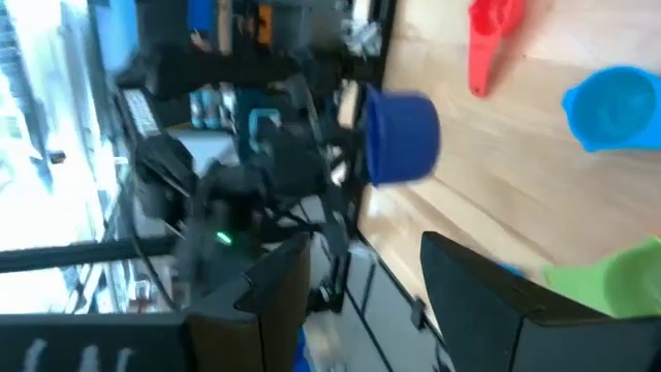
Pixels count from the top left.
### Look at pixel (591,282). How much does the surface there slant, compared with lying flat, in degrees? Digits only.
12

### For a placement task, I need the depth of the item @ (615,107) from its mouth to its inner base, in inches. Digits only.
1.0

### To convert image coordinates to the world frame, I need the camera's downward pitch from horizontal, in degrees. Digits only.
22

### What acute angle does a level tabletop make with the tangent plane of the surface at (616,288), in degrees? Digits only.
71

